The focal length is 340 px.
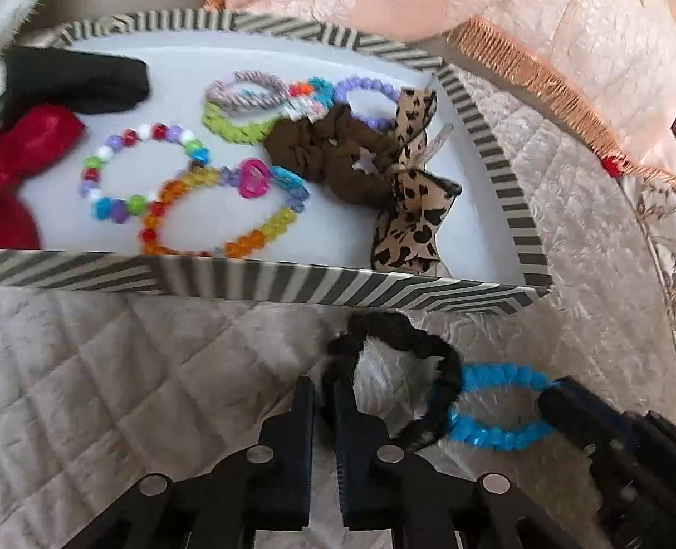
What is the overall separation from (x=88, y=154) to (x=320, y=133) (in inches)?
5.19

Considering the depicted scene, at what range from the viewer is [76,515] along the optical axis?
75mm

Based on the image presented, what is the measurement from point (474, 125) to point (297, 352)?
0.671ft

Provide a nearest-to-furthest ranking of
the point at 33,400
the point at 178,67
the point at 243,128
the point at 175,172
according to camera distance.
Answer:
the point at 33,400 → the point at 175,172 → the point at 243,128 → the point at 178,67

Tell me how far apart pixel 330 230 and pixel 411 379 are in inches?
3.17

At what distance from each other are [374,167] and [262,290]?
0.336 ft

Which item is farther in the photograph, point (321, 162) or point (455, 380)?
point (321, 162)

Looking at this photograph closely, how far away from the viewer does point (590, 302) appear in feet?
0.730

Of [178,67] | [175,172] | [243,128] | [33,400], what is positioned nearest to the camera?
[33,400]

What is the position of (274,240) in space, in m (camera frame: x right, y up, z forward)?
(-0.029, 0.016, 0.156)

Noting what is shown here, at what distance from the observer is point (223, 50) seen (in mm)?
225

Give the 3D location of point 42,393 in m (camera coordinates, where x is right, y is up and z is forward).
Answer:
(-0.118, -0.044, 0.093)

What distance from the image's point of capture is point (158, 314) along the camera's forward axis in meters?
0.126

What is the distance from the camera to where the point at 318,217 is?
170 millimetres

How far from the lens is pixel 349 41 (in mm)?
239

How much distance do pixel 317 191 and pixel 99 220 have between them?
0.366 feet

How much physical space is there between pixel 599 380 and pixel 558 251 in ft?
0.346

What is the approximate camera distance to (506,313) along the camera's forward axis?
6.89 inches

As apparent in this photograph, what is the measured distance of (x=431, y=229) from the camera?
0.404ft

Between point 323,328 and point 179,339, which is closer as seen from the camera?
point 179,339

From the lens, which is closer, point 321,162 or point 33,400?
point 33,400

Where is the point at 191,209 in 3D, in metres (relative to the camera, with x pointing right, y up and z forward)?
(-0.069, 0.032, 0.151)

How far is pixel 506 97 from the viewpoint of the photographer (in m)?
0.361
